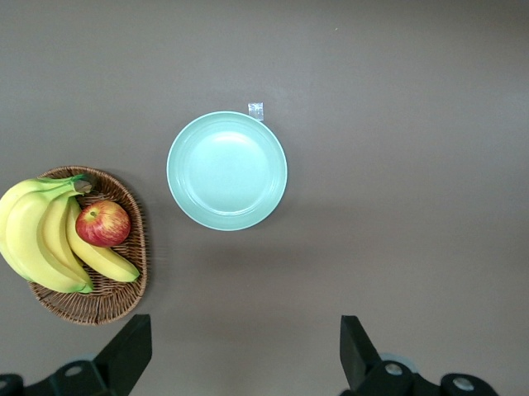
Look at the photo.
> what correction lines the end effector up with the plate at pixel (227,171)? horizontal and vertical
Use centimeters.
left: 6 / up: 8
> the depth at the plate at pixel (227,171) (centimeters)? Leave out the unit.
55
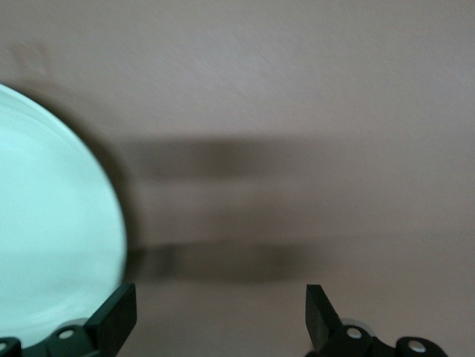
> what correction lines the end effector up with the pale green plate at pixel (53,223)? horizontal and vertical
Use centimeters.
left: 12 / up: 3
> the depth at the pale green plate at pixel (53,223) (centimeters)? Leave out the unit.
20
